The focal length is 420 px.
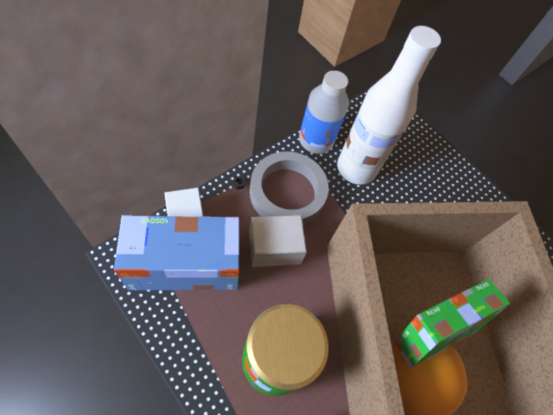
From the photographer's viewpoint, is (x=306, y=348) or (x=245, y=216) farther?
(x=245, y=216)

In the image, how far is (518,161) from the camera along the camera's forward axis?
60.59 inches

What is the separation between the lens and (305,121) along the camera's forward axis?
572 mm

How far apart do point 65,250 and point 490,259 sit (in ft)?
3.652

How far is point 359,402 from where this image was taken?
16.53 inches

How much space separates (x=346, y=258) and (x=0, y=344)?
3.412ft

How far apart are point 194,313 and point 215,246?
0.305 ft

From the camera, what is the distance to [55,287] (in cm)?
114.7

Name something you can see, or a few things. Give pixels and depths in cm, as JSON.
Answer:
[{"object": "box", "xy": [178, 252], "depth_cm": 43.7}, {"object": "block", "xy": [276, 240], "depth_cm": 48.5}, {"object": "can", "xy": [284, 350], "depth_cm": 36.8}, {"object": "bottle", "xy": [325, 113], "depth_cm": 53.2}]

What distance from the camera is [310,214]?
0.530 meters

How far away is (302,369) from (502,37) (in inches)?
78.92

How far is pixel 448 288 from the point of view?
528 mm

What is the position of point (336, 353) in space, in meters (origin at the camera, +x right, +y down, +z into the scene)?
(0.069, 0.168, 0.479)

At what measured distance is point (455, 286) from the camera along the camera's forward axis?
530mm

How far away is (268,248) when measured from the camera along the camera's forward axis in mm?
479

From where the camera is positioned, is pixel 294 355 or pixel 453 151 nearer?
pixel 294 355

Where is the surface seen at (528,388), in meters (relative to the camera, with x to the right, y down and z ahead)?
(0.269, 0.193, 0.443)

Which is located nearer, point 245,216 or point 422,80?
point 245,216
